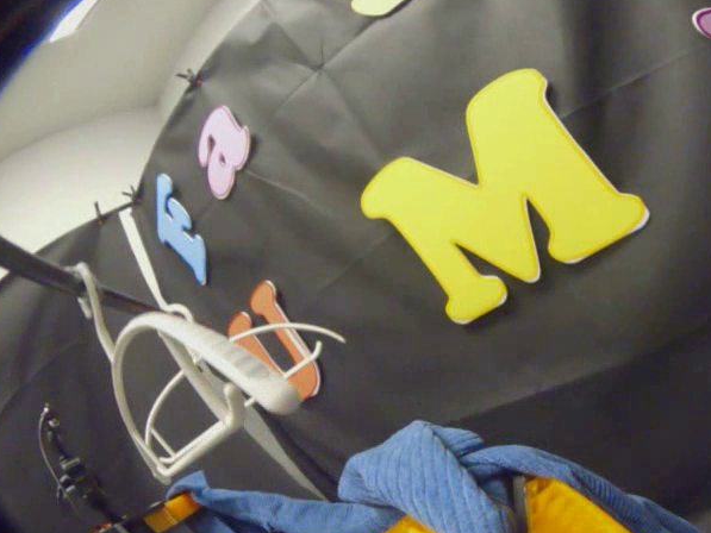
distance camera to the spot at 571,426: 48.5 cm
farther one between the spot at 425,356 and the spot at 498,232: The spot at 425,356
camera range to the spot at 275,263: 81.3 cm
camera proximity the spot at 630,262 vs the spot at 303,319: The spot at 630,262
